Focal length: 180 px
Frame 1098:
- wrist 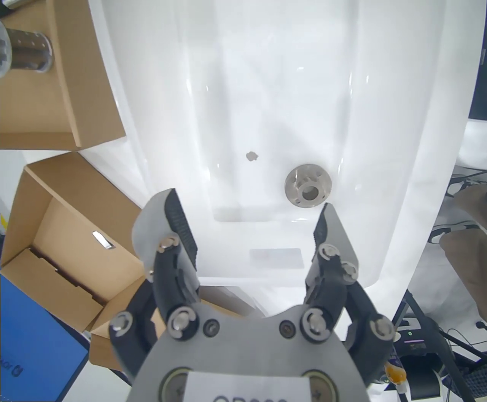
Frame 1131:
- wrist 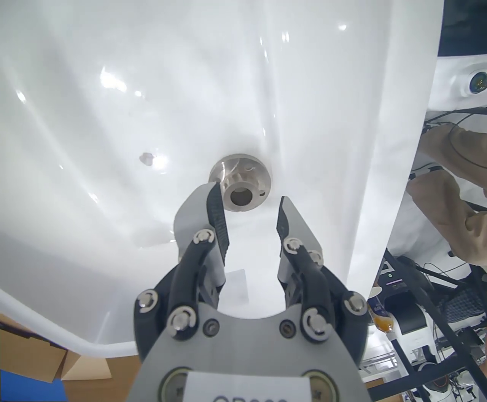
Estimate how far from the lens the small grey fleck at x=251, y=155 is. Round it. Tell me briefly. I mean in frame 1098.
Approximately 21 cm.
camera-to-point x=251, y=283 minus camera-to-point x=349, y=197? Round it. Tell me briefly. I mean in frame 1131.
7 cm behind.
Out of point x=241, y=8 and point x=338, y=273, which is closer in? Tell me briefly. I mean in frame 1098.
Point x=338, y=273, it seems.
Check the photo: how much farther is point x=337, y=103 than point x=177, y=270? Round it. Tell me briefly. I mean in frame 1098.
Around 10 cm deeper.
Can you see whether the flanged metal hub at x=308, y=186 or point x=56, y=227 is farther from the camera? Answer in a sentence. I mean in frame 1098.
Point x=56, y=227 is further.
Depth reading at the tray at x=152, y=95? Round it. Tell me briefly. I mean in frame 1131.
Close to 12 cm.
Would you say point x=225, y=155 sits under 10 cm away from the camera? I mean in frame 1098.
No
